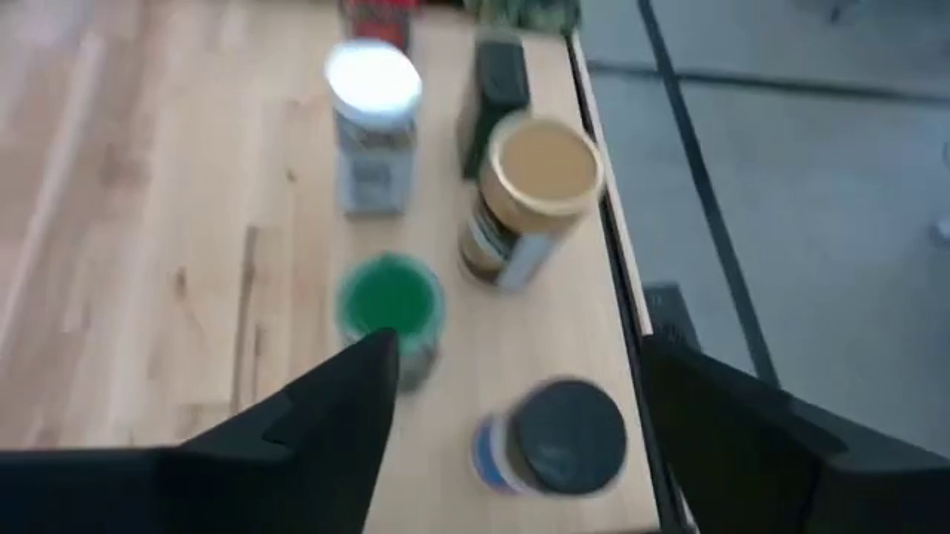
(1) Which has less clearance from the photo's bottom edge, the dark lid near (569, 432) or the white-lidded jar?
Solution: the dark lid
(2) If a person described the tan cylinder near (542, 172) as being to the left of the white-lidded jar here, did they make an error?
Solution: yes
(3) To have a horizontal scan of the image reach the tan cylinder near (542, 172) only after the white-lidded jar, should it begin at the right or left edge?
Solution: left
